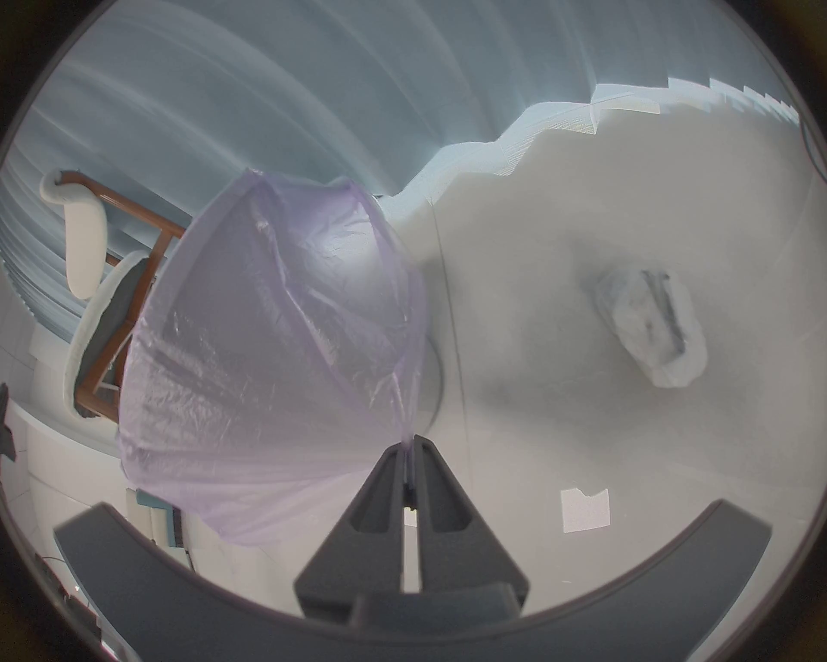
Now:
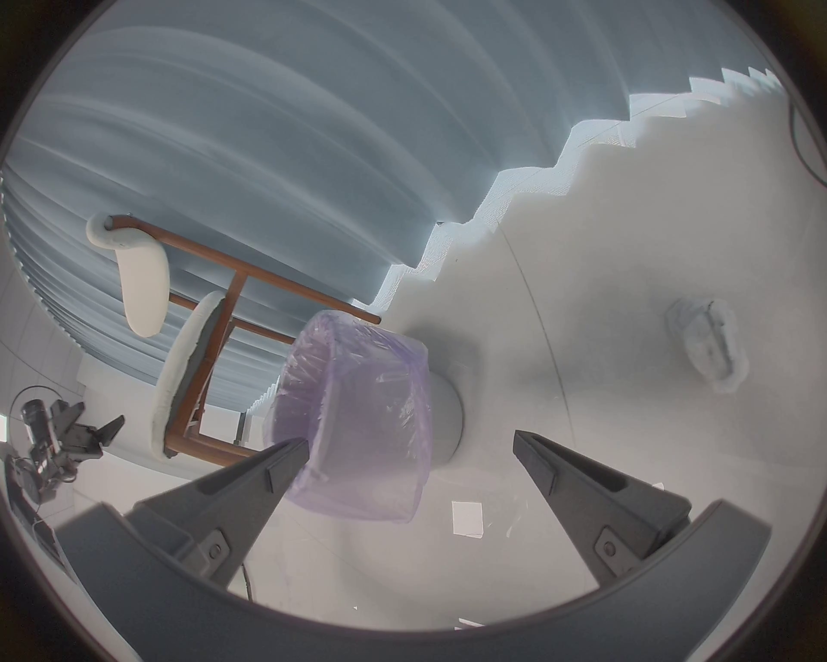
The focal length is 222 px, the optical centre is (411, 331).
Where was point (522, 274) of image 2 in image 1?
[441, 251]
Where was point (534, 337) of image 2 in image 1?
[439, 321]
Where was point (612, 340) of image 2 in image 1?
[529, 330]
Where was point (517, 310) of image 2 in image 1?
[428, 290]
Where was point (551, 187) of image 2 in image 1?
[494, 166]
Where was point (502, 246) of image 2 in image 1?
[429, 222]
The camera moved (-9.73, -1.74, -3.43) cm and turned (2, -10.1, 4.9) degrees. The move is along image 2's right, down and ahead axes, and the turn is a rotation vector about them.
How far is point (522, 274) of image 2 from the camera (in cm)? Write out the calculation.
Same point in image 1: (441, 251)
Lens distortion: too large to triangulate
Depth by eye ~ 34.9 cm
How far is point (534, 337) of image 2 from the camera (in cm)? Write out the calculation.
Same point in image 1: (439, 321)
Lens distortion: too large to triangulate
Depth by eye ~ 30.1 cm
